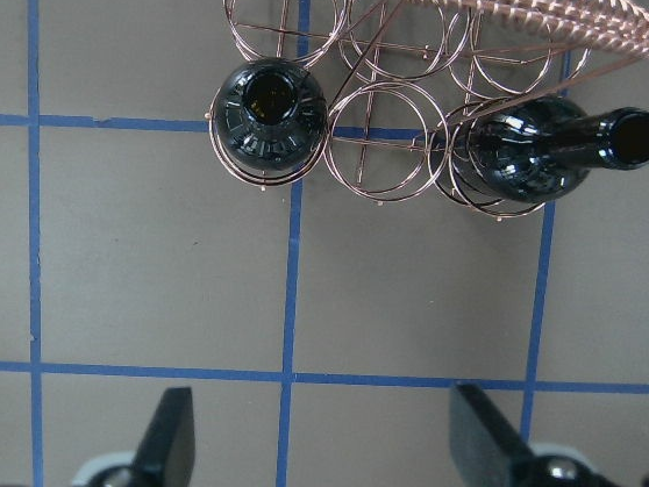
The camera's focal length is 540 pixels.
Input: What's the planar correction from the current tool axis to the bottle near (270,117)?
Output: Left 16 mm; up 92 mm
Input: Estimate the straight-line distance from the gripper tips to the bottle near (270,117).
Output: About 130 mm
